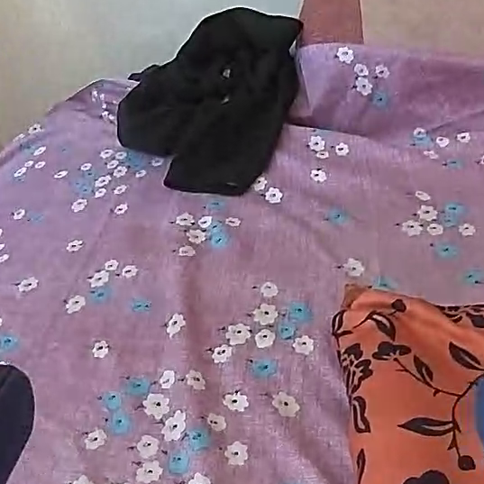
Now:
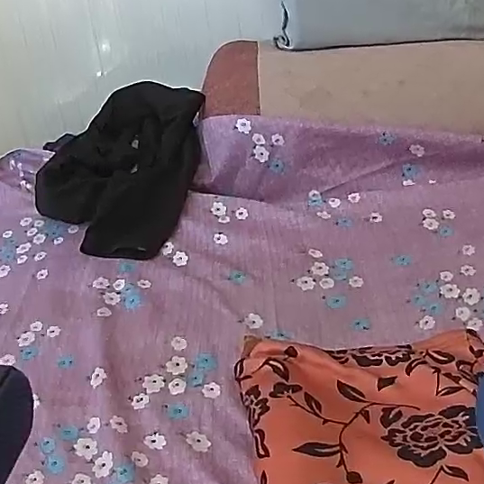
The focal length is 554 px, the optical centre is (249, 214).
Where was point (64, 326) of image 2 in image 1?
[142, 266]
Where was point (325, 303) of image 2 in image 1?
[434, 251]
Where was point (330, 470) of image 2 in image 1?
[440, 453]
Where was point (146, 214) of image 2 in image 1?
[237, 147]
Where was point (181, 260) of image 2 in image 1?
[275, 196]
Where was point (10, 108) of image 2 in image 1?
[93, 38]
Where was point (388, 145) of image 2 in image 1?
out of view
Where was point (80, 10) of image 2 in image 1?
out of view
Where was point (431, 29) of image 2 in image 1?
out of view
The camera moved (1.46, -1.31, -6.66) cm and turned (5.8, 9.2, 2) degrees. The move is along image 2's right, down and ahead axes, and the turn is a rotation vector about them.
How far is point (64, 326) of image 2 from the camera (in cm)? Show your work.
In image 1: (142, 266)
Lens distortion: too large to triangulate
Depth by eye ≈ 63.1 cm
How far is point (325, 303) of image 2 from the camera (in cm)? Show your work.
In image 1: (434, 251)
Lens distortion: too large to triangulate
Depth by eye ≈ 62.6 cm
